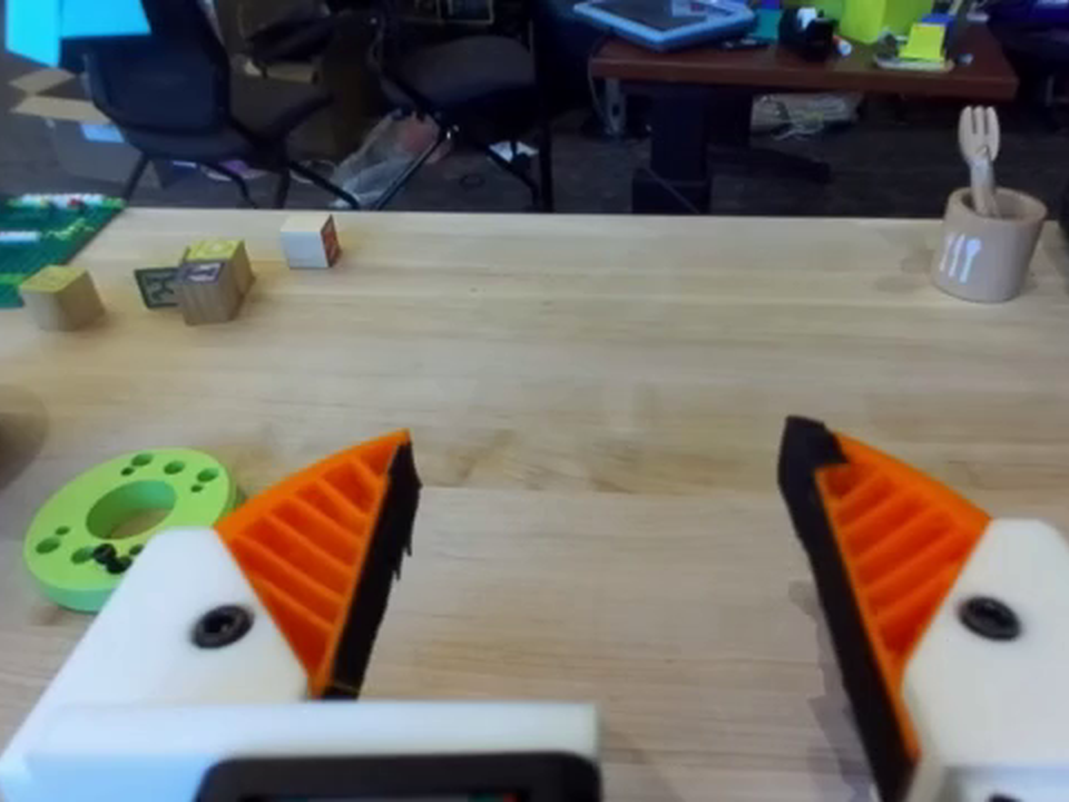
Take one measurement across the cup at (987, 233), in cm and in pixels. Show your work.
Physical size ≈ 7.9 cm
Endpoints: (966, 300), (1002, 190)
Size in pixels = sqrt((1002 - 966)^2 + (300 - 190)^2) = 116 px
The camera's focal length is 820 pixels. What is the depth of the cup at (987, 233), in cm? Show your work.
Depth = focal length * physical size / size in pixels = 820 * 7.9 / 116 = 55.8 cm
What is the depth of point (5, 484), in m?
0.426
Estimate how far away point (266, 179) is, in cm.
257.3
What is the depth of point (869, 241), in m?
0.632
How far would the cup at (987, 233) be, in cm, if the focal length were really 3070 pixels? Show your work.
Depth = focal length * physical size / size in pixels = 3070 * 7.9 / 116 = 209.1 cm
